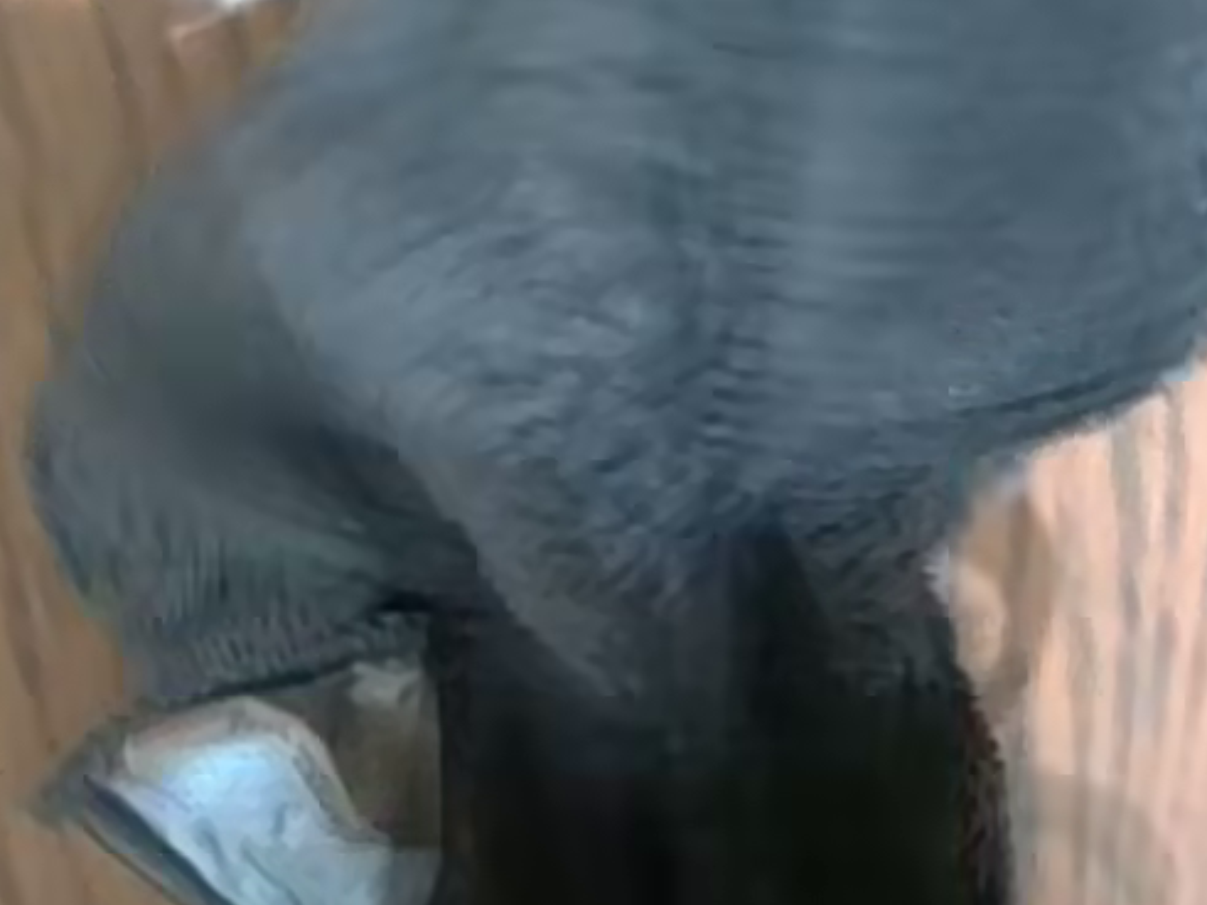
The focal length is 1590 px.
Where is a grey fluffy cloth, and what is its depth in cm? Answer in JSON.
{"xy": [723, 197], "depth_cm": 11.7}
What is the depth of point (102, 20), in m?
0.144
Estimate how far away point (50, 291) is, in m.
0.153
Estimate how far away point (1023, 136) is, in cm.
12.5
